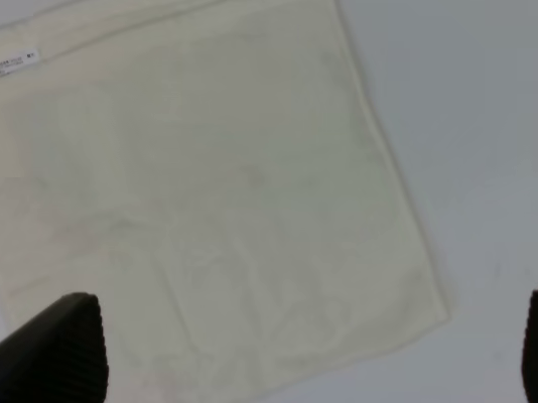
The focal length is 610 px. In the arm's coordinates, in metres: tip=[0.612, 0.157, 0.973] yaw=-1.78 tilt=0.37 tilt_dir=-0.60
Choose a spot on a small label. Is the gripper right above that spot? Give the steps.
Small label: at (14, 63)
Where the gripper would land: (240, 191)
Error right in the image ≈ -0.128 m
Error up in the image ≈ 0.076 m
Image right, in the arm's axes = (cos(yaw), sin(yaw)) = (cos(-1.78), sin(-1.78)) = (-0.208, -0.978)
Image up, in the arm's axes = (-sin(yaw), cos(yaw)) = (0.978, -0.208)
Move = error right × image right + error up × image up = -0.128 × (-0.208, -0.978) + 0.076 × (0.978, -0.208) = (0.101, 0.109) m
Goal = tip + move = (0.612, 0.157) + (0.101, 0.109) = (0.713, 0.266) m
Length of the move = √(0.101² + 0.109²) = 0.149 m
Lined up (within 0.02 m)? 0.149 ≥ 0.02, so no
